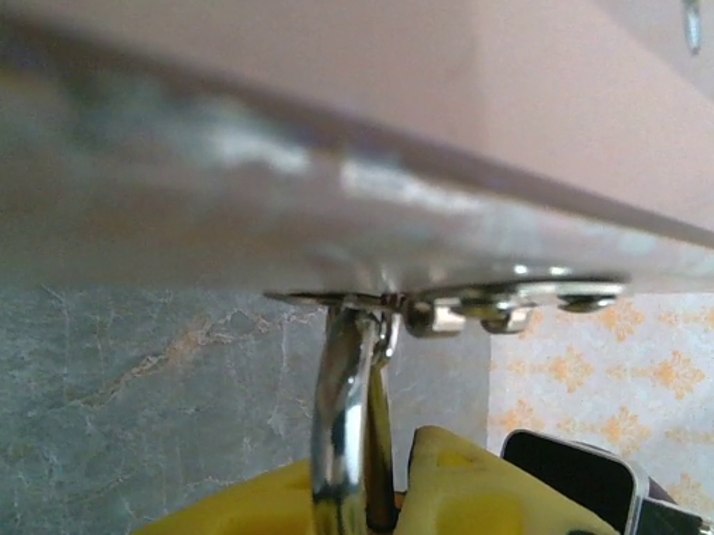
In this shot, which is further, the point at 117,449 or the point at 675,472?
the point at 675,472

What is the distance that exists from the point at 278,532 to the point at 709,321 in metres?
0.745

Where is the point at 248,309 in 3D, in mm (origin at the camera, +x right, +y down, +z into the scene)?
(-41, 16, 210)

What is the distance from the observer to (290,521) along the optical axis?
7.1cm

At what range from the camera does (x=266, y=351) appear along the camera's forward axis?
22.2 cm

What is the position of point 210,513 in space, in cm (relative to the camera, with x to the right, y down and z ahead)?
(-1.8, 3.0, 6.8)

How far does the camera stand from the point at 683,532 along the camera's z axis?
0.527ft

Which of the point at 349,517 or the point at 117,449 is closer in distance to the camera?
the point at 349,517

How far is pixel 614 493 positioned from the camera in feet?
0.546

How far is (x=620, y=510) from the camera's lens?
16.4cm

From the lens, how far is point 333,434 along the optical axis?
62 mm

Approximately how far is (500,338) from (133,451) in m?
0.658

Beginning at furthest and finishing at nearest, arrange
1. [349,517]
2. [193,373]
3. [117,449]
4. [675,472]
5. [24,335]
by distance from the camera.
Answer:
[675,472] > [193,373] > [117,449] > [24,335] > [349,517]

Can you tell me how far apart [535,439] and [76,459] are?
13.8 cm

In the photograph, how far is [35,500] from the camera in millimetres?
131

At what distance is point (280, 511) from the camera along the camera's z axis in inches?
2.81

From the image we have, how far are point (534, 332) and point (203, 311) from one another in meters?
0.635

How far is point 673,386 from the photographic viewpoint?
26.05 inches

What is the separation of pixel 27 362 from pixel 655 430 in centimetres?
70.5

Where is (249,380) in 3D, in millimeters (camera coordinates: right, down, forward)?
(-40, 43, 211)

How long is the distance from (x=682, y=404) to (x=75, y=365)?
70.4 cm

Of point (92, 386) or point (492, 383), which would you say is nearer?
point (92, 386)

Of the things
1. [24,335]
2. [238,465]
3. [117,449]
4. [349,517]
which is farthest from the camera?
[238,465]
